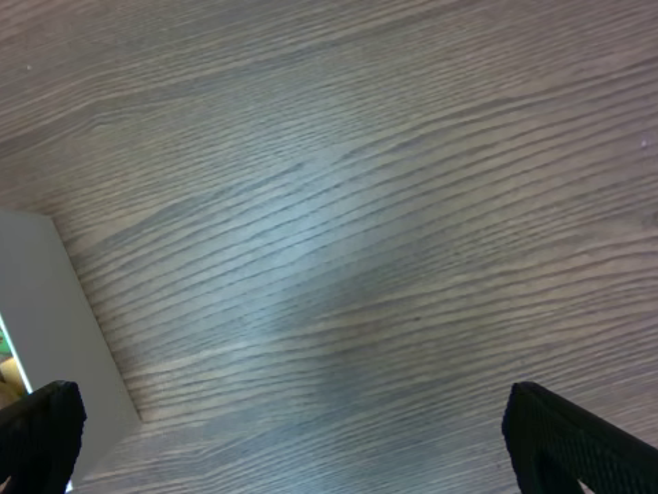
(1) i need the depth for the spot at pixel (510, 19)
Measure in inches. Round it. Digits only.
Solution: 14
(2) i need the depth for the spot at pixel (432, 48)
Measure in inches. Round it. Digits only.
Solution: 14
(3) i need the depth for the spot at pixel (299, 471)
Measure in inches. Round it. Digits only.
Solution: 14
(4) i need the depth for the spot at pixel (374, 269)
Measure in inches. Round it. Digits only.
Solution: 14
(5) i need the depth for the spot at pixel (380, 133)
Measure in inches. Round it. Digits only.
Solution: 14
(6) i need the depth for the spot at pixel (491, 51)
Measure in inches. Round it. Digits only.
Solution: 14
